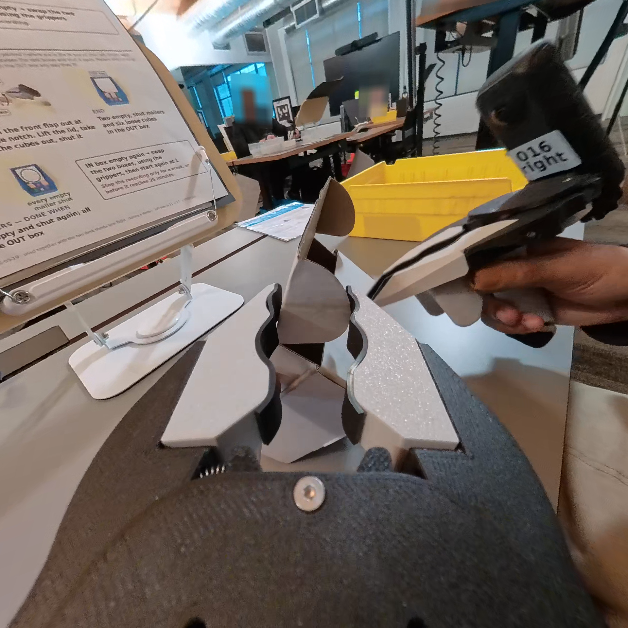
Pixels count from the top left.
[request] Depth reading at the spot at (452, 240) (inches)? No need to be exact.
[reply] 8 inches
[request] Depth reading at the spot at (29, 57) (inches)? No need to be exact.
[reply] 10 inches
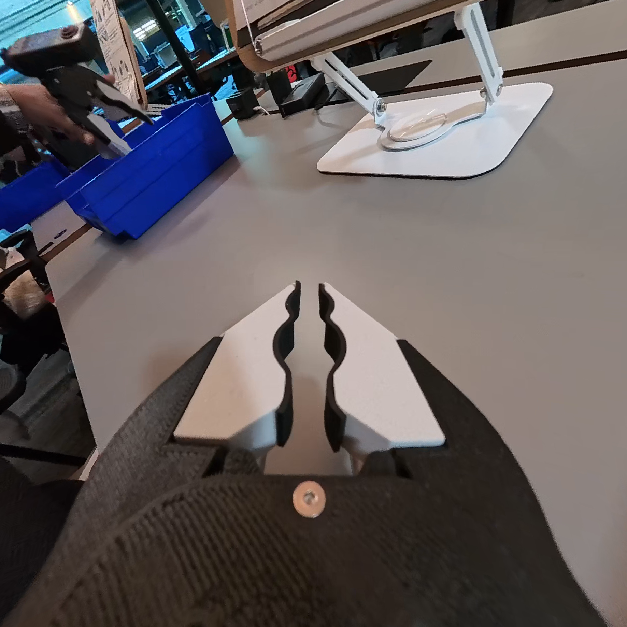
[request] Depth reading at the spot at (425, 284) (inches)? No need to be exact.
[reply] 8 inches
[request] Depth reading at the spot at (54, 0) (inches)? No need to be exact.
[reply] 150 inches
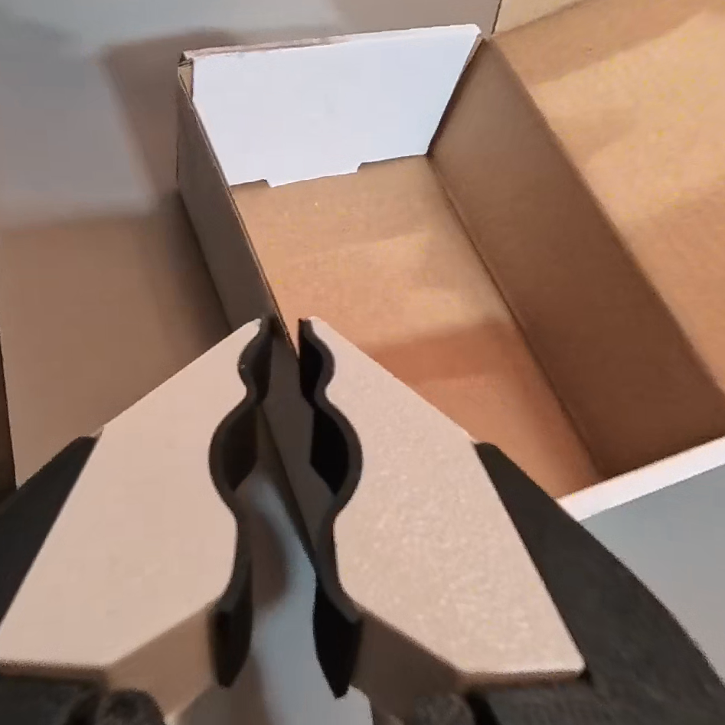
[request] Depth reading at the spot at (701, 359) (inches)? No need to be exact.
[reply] 7 inches
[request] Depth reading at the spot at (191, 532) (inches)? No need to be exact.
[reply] 3 inches
